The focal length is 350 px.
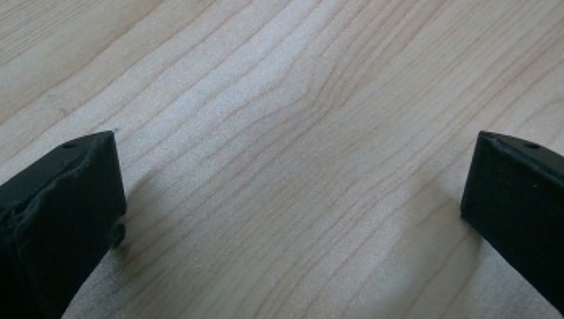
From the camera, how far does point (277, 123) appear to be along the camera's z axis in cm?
10.5

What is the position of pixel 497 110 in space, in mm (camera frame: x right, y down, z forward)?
(66, -15, 110)

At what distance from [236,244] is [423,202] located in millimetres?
53

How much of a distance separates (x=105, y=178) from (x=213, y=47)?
5.8cm

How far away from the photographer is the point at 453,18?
123mm

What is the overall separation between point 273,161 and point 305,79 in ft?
0.10

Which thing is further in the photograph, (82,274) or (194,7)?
(194,7)

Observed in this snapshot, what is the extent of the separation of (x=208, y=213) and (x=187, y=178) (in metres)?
0.01

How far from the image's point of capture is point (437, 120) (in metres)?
0.11

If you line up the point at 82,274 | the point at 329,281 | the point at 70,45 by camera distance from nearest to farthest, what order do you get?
the point at 82,274
the point at 329,281
the point at 70,45

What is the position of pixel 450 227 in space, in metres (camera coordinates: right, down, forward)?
(0.045, 0.018, 0.096)

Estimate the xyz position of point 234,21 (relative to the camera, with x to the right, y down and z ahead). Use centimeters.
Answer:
(-1.6, -4.7, 11.8)

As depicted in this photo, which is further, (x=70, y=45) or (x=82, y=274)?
(x=70, y=45)

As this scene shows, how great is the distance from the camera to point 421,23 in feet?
0.40

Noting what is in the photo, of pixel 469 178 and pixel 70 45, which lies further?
pixel 70 45

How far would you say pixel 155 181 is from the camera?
0.10m

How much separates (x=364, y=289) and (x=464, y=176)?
0.04m

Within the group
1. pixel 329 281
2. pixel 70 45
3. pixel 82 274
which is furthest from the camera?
pixel 70 45

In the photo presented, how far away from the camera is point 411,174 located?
101mm

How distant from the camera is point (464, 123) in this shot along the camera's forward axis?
0.354 feet

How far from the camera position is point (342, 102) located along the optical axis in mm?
109

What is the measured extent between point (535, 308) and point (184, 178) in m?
0.10

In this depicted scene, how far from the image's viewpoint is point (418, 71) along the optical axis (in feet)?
0.37
